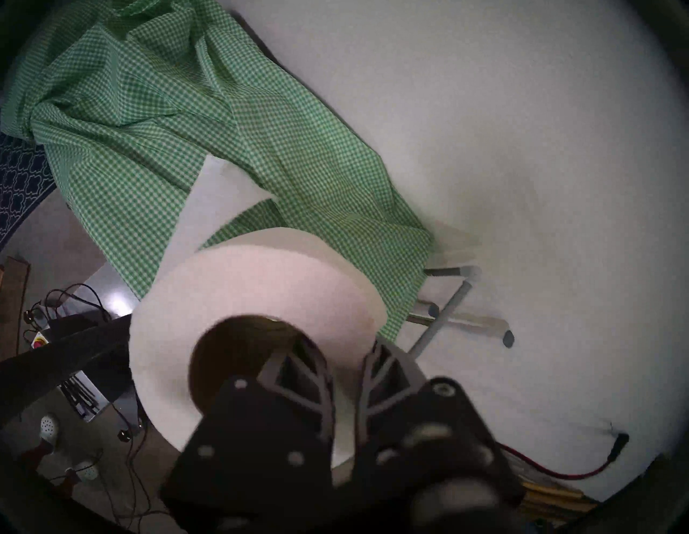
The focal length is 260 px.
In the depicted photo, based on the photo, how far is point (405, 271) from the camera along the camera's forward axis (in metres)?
0.376

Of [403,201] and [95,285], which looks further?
[95,285]

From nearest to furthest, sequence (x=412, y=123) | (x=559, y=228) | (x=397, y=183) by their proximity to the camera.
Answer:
(x=559, y=228), (x=412, y=123), (x=397, y=183)

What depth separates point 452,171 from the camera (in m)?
0.307

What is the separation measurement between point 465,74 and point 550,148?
10.2 centimetres

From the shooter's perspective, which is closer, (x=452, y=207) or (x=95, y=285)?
(x=452, y=207)

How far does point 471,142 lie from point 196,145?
306mm

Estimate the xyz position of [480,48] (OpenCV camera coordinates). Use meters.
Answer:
(0.118, -0.179, 0.187)

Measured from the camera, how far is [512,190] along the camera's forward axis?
26.2 centimetres

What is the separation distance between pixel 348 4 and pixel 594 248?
1.190 ft

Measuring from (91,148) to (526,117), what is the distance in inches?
16.83

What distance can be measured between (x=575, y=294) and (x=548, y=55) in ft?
0.879

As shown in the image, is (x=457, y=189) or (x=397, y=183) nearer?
(x=457, y=189)

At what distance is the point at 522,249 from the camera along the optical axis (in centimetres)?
30.5

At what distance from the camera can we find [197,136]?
288 mm

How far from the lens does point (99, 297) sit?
3.104 ft

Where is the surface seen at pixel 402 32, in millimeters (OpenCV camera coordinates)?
(61, -224, 226)

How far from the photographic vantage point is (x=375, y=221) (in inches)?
14.12

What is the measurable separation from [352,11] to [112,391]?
1236mm

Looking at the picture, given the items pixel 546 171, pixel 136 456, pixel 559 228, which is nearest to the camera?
pixel 546 171

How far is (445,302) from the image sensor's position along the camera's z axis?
0.550 metres

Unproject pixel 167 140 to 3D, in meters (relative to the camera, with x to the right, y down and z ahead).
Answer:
(-0.197, -0.137, 0.270)

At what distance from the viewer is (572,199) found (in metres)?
0.216
